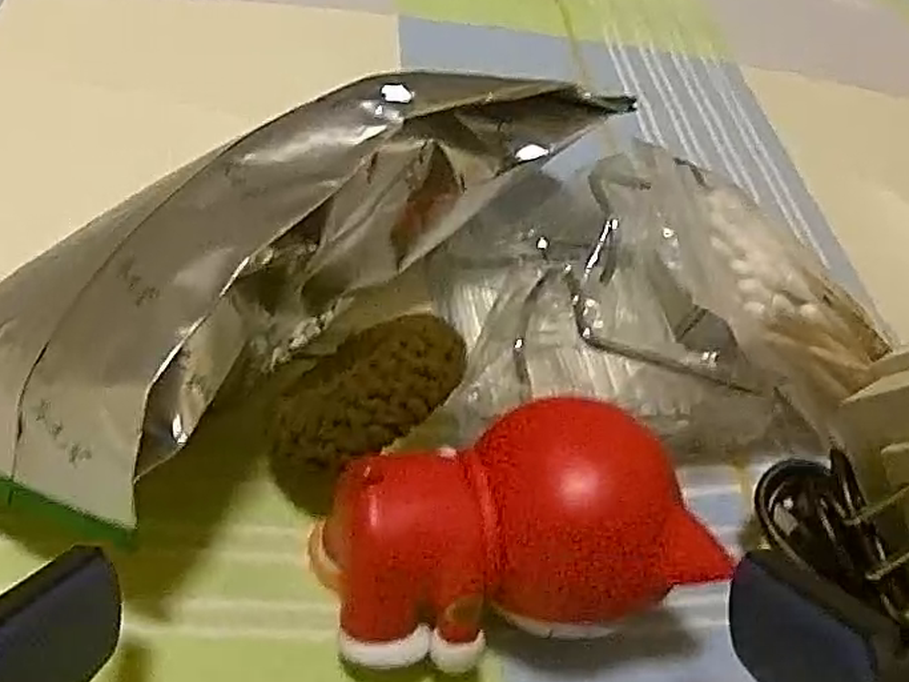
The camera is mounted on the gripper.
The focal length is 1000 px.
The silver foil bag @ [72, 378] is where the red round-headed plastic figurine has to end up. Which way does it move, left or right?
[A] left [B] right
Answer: A
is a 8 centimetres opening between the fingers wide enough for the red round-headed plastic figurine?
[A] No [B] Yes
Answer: B
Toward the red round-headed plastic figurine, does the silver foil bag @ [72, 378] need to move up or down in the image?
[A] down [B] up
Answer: A
